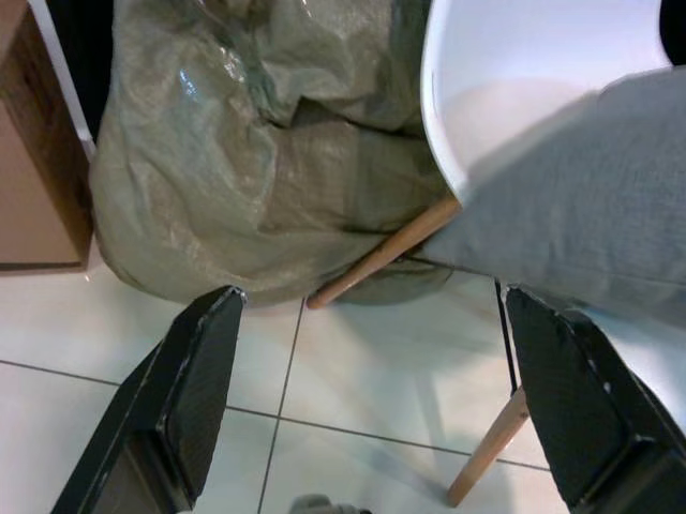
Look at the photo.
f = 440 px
Can you tell how far pixel (220,179) is from the camera, in inches?
18 in.
Can you tell how far pixel (329,434) is from the camera, in inches?
24 in.
Can you tell how far pixel (665,423) is from the camera, in inches?
3 in.
Can you tell how far pixel (206,17) is from the camera, in inches?
16 in.
Can you tell how far pixel (232,48) is from the camera, in inches?
17 in.
does pixel (161,429) sit further than 6 in away from the lens
Yes or no?
No.
